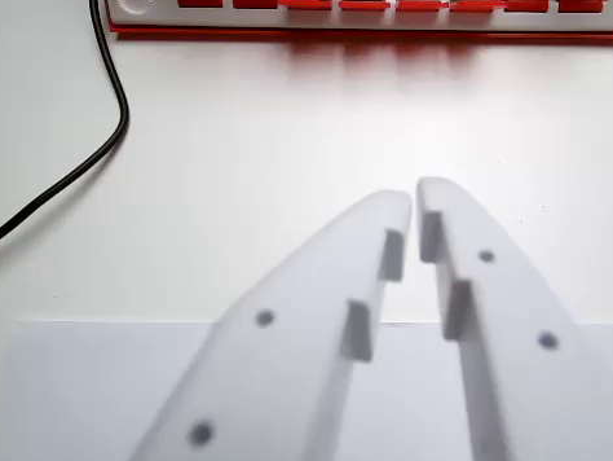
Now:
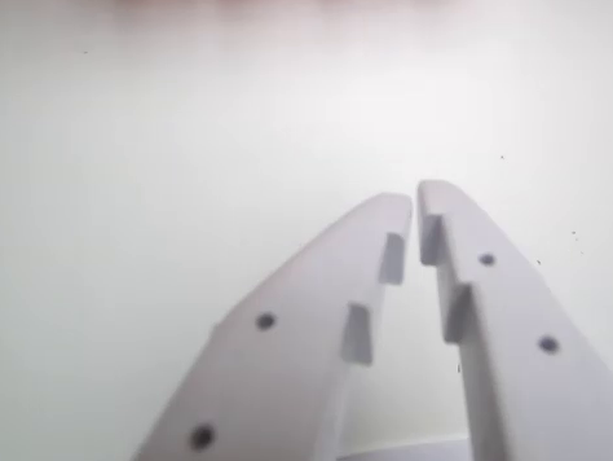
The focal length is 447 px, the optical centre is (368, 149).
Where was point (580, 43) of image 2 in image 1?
[545, 104]
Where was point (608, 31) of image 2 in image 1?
[562, 99]
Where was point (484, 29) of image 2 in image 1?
[489, 93]
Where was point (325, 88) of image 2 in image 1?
[398, 115]
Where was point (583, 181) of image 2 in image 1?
[549, 177]
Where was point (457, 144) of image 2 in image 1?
[473, 150]
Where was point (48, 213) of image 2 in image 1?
[241, 164]
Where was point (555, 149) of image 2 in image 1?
[532, 158]
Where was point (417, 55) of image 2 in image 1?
[451, 103]
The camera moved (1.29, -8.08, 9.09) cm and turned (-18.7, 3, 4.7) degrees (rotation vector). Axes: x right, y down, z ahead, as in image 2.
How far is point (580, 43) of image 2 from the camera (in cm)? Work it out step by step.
Same point in image 1: (545, 104)
Lens distortion: small
Corrected for the turn = (545, 104) rotated by (18.7, -3, -4.7) degrees = (523, -67)
Disparity in y = -67 - 43 = -110 px
Pixels from centre = -67 - 149 = -216 px
Depth = (focal length * move down - pixels from centre * move ahead) / disparity = (447 * (-8.08) - (-216) * 9.09) / (-110) = (-3611.76 - (-1963.44)) / (-110) = -1648.32 / (-110) = 15.0 cm
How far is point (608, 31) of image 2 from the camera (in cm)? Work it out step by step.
Same point in image 1: (562, 99)
Lens distortion: small
Corrected for the turn = (562, 99) rotated by (18.7, -3, -4.7) degrees = (541, -74)
Disparity in y = -74 - 31 = -105 px
Pixels from centre = -74 - 149 = -223 px
Depth = (focal length * move down - pixels from centre * move ahead) / disparity = (447 * (-8.08) - (-223) * 9.09) / (-105) = (-3611.76 - (-2027.07)) / (-105) = -1584.69 / (-105) = 15.1 cm
